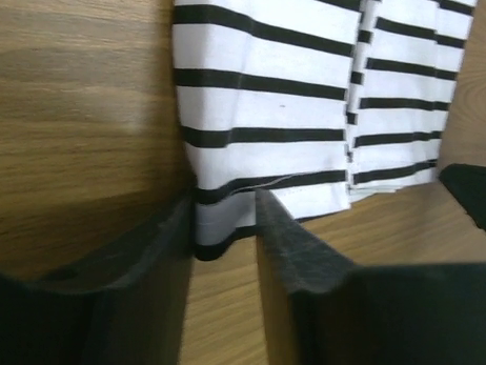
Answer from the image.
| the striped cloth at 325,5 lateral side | right |
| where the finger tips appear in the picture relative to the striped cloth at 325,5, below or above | below |
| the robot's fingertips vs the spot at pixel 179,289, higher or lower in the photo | higher |
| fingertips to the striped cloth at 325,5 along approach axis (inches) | 2.6 |
